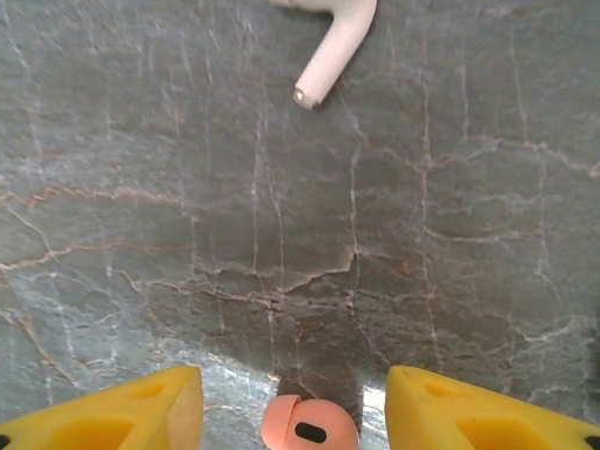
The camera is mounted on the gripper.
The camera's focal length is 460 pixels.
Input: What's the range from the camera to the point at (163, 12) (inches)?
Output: approximately 3.9 in
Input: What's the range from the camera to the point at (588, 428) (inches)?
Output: approximately 2.6 in
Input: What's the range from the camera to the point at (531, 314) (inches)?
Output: approximately 3.7 in
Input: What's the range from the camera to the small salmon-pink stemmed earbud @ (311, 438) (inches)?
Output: approximately 3.8 in
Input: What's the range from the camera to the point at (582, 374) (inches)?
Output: approximately 3.7 in
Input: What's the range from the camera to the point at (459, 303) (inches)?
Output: approximately 3.8 in
